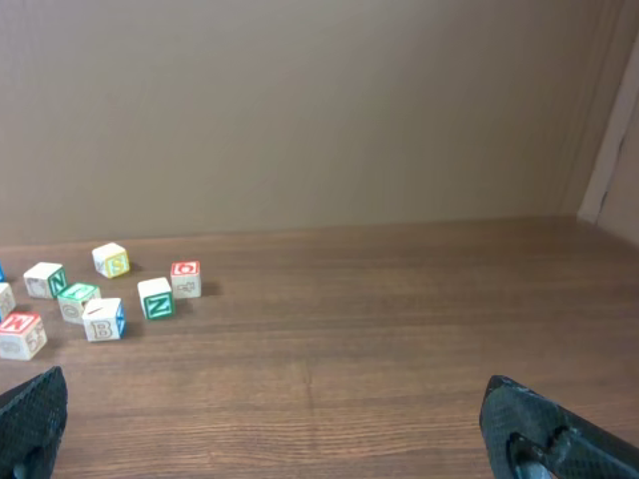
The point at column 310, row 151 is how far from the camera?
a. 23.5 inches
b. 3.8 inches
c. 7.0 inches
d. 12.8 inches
a.
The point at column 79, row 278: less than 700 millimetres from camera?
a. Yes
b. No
a.
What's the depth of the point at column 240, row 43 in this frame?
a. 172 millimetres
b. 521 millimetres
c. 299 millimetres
b.
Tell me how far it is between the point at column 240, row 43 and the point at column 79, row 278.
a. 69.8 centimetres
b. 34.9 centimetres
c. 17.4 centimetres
b.
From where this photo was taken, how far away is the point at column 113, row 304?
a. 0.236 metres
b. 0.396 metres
b.
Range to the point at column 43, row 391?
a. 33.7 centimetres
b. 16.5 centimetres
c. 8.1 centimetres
c.
